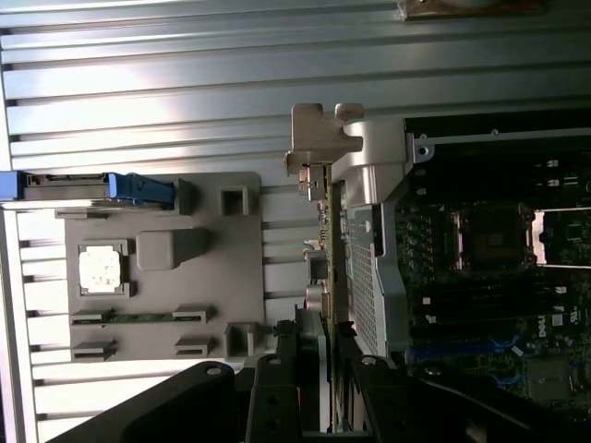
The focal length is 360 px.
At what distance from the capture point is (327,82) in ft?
1.34

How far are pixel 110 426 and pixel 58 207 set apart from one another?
0.24 m

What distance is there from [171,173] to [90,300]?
0.17m

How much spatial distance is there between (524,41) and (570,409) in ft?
1.38

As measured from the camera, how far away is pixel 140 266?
26.7 cm

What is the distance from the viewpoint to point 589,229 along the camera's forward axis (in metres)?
0.40

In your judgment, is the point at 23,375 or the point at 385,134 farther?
the point at 23,375

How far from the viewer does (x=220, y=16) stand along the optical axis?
0.41m

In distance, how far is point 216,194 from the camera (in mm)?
406

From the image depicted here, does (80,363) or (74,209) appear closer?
(74,209)

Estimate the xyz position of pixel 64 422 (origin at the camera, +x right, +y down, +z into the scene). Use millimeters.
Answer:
(-269, 229, 419)

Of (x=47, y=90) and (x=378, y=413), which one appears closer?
(x=378, y=413)

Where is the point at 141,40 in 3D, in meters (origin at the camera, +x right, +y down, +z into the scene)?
(-0.173, -0.211, 0.408)

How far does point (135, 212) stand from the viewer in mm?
404

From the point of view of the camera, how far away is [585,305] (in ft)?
1.32

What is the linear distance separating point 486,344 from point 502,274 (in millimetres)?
79

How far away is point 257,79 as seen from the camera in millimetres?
409

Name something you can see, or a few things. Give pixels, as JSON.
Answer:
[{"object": "gpu", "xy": [326, 211]}]
